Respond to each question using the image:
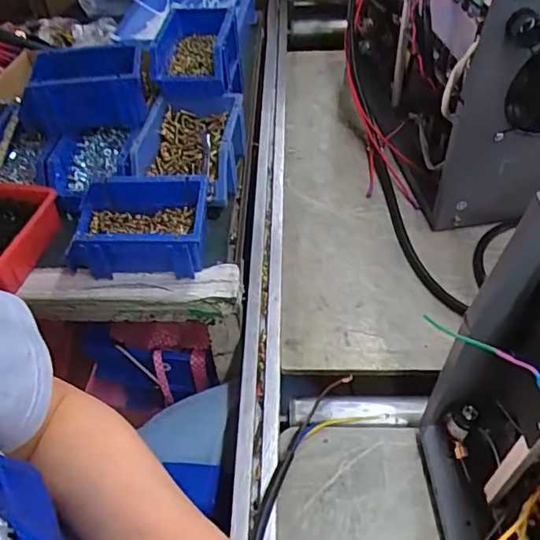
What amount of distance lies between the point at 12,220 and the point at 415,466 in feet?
1.800

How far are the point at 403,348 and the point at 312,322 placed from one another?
0.104m

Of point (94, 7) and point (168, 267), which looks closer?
point (168, 267)

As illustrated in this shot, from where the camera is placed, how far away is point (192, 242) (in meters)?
0.584

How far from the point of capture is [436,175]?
0.724 meters

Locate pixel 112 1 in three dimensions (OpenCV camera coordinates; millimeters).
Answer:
(-384, -652, 1330)

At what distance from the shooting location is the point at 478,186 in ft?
2.159

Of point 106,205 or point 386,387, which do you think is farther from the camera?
point 106,205

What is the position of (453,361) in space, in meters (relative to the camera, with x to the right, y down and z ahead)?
(0.162, 0.081, 0.483)

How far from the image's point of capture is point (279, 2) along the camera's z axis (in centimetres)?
120.4

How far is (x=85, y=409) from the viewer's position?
16.19 inches

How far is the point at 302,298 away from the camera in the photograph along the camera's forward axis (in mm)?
640

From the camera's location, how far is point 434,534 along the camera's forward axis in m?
0.463

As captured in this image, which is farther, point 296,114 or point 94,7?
point 94,7

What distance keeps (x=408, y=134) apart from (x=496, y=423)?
45.8cm

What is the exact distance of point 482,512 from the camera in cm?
45.8

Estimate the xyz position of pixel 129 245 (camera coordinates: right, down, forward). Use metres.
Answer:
(-0.153, -0.027, 0.597)

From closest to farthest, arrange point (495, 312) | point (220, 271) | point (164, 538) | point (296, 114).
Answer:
1. point (164, 538)
2. point (495, 312)
3. point (220, 271)
4. point (296, 114)

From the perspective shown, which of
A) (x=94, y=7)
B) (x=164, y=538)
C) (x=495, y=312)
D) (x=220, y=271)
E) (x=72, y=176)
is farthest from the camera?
(x=94, y=7)

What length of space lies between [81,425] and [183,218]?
31.3 cm

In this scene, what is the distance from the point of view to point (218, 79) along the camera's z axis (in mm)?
740

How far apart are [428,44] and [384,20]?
0.235m

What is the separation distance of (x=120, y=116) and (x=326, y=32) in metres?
0.606
